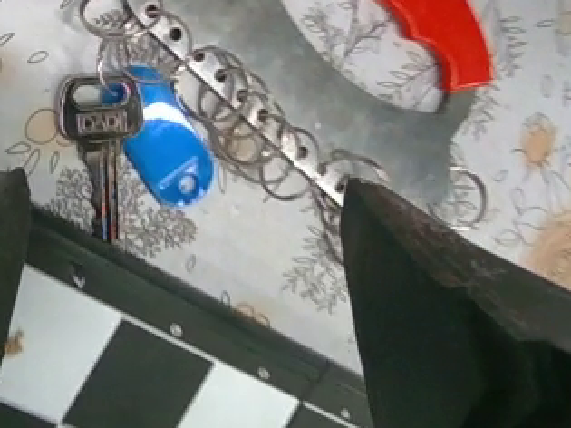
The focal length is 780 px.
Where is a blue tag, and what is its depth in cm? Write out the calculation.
Position in the image: (169, 156)
Edge pixels: (125, 156), (188, 119)
Size in the image = sqrt((188 - 125)^2 + (156 - 119)^2) = 73 px
True size: about 2.3 cm
Depth = focal length * true size / size in the image = 780 * 2.3 / 73 = 24.6 cm
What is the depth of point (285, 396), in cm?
25.1
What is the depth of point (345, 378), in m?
0.261
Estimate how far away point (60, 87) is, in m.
0.231
